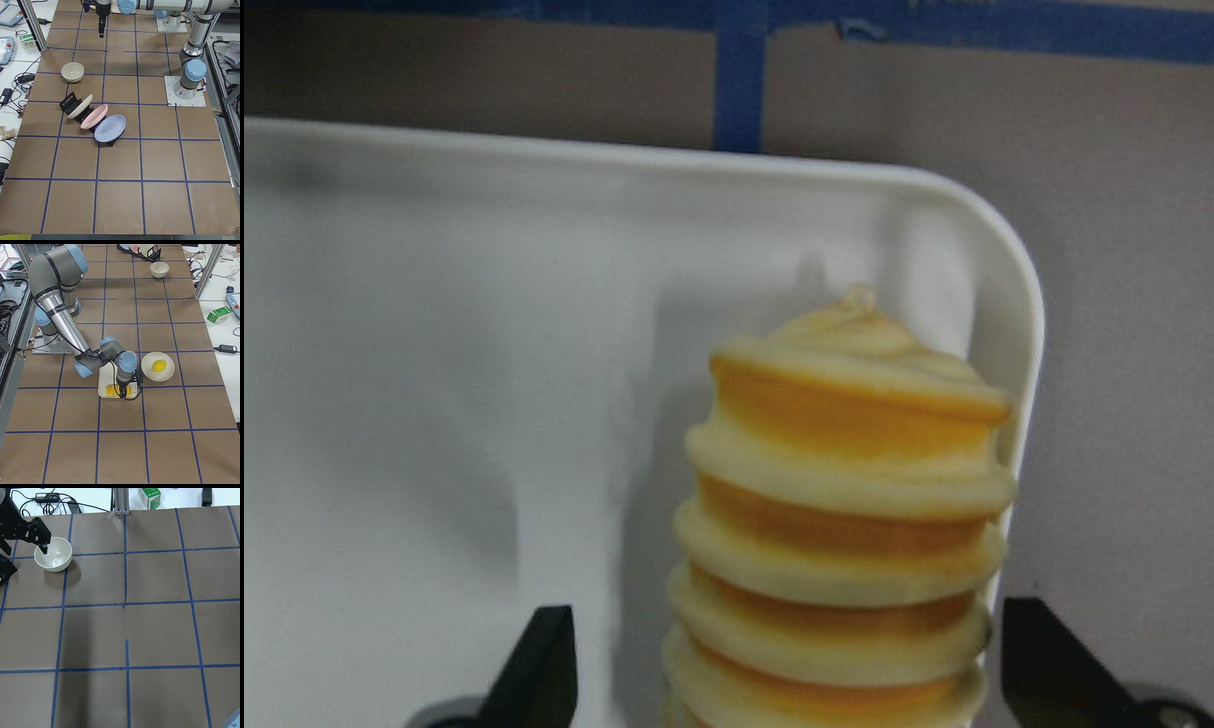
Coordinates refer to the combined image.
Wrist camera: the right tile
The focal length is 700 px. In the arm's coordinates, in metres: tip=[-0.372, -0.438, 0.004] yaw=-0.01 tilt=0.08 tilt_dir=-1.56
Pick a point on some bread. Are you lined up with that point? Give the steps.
Bread: pixel (851, 514)
Going straight down, the gripper lands at: (784, 617)
Offset right in the picture: about 0.010 m
Offset up in the picture: about 0.040 m
Picture right, in the arm's axes = (cos(yaw), sin(yaw)) = (cos(-0.01), sin(-0.01)) = (1.000, -0.010)
Picture up, in the arm's axes = (-sin(yaw), cos(yaw)) = (0.010, 1.000)
Move = offset right * picture right + offset up * picture up = 0.010 * (1.000, -0.010) + 0.040 * (0.010, 1.000) = (0.010, 0.040) m
Goal = tip + move = (-0.372, -0.438) + (0.010, 0.040) = (-0.362, -0.398) m
Length of the move = sqrt(0.010^2 + 0.040^2) = 0.041 m
Lined up (within 0.02 m)? 0.041 >= 0.02, so no
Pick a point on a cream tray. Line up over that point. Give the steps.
Cream tray: pixel (473, 380)
Going straight down, the gripper lands at: (784, 617)
Offset right in the picture: about -0.068 m
Offset up in the picture: about 0.056 m
Picture right, in the arm's axes = (cos(yaw), sin(yaw)) = (cos(-0.01), sin(-0.01)) = (1.000, -0.010)
Picture up, in the arm's axes = (-sin(yaw), cos(yaw)) = (0.010, 1.000)
Move = offset right * picture right + offset up * picture up = -0.068 * (1.000, -0.010) + 0.056 * (0.010, 1.000) = (-0.067, 0.057) m
Goal = tip + move = (-0.372, -0.438) + (-0.067, 0.057) = (-0.439, -0.381) m
Length of the move = sqrt((-0.067)^2 + 0.057^2) = 0.088 m
Lined up to begin with (within 0.02 m)? 0.088 >= 0.02, so no
